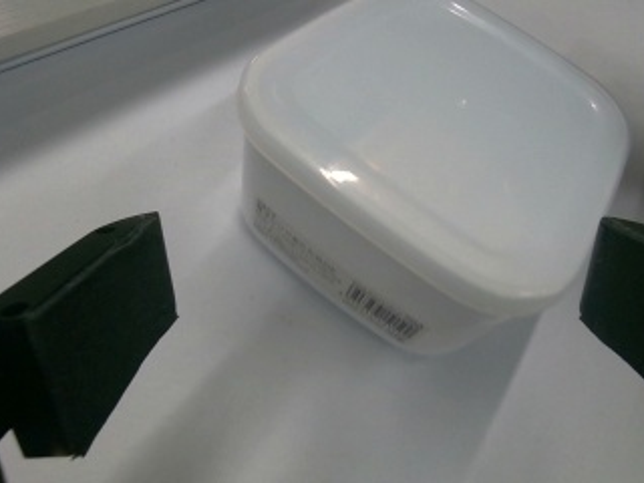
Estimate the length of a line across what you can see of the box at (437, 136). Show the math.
True size ≈ 13.0 cm
Opposite edges: (327, 299), (513, 26)
Apparent size = √((513 - 327)² + (299 - 26)²) = 330 px
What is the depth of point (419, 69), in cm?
14.7
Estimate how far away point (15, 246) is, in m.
0.15
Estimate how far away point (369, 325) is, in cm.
15.6
